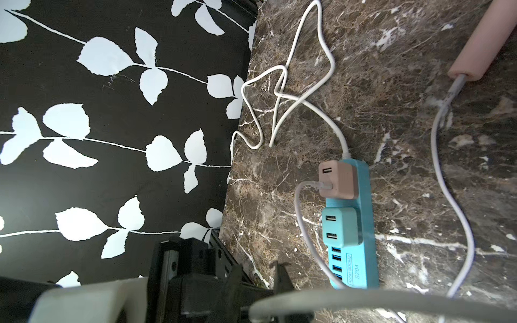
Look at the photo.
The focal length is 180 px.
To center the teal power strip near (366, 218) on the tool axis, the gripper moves 13.7 cm right and 6.8 cm down.
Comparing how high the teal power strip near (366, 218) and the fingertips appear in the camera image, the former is higher.
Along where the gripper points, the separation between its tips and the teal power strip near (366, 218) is 11.4 cm.
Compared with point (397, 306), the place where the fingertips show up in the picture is higher.
